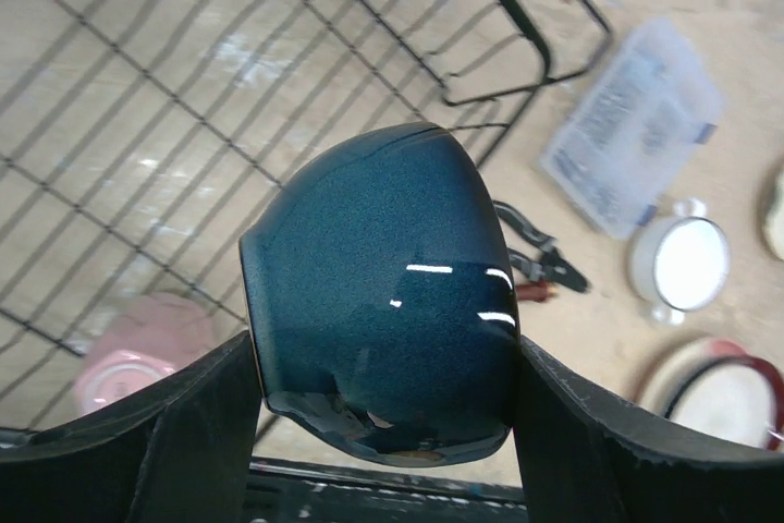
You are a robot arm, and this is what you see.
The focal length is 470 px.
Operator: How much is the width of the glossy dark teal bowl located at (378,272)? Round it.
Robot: roughly 7cm
